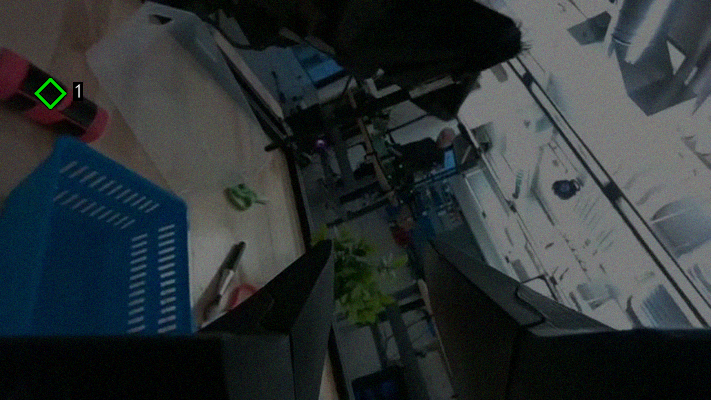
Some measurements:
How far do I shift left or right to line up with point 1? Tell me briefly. 0.230 m left, approximately.
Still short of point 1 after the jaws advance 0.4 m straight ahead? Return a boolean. false
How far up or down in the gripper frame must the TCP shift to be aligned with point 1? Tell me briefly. Just 0.035 m up.
